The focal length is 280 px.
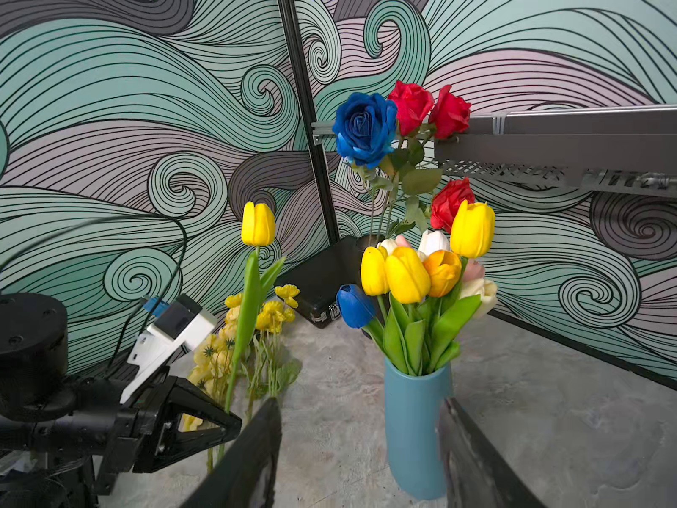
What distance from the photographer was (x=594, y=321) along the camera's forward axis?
521 millimetres

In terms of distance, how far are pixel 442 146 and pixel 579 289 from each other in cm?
38.7

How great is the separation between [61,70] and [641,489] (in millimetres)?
1025

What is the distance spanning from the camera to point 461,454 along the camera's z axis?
73 millimetres

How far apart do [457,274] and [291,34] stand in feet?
2.474

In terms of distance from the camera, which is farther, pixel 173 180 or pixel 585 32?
pixel 173 180

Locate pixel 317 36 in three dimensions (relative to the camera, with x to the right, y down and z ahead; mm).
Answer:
(-48, -501, 704)

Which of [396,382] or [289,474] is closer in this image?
[396,382]

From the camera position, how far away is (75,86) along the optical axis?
508 mm

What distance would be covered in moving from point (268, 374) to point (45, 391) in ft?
1.222

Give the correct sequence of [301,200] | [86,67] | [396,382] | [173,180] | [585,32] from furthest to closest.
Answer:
[301,200] > [173,180] > [86,67] > [585,32] > [396,382]

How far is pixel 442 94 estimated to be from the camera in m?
0.363

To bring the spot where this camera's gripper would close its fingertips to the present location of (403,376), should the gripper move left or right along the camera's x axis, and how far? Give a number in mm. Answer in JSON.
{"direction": "right", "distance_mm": 63}

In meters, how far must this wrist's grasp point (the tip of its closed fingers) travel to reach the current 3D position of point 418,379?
0.223

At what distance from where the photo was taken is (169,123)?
0.607 meters

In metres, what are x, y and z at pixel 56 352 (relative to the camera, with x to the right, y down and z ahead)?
(-0.219, 0.071, 0.237)

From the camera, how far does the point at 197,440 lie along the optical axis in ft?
0.954

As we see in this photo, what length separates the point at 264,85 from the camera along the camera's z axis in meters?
0.722

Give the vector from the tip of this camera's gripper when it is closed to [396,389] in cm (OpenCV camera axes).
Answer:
(5.9, 9.1, 22.2)

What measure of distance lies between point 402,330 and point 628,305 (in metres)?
0.492

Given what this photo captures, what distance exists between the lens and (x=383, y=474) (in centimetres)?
42.5

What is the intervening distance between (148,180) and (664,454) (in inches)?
37.83

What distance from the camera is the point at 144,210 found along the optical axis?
2.018 feet

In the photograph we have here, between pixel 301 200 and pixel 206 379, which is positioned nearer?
pixel 206 379

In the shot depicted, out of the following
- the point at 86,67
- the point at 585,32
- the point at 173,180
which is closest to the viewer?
the point at 585,32

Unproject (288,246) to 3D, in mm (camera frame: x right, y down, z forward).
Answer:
(-148, -23, 878)

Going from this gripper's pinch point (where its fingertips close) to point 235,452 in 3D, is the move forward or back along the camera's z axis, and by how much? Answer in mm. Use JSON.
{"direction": "back", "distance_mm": 23}
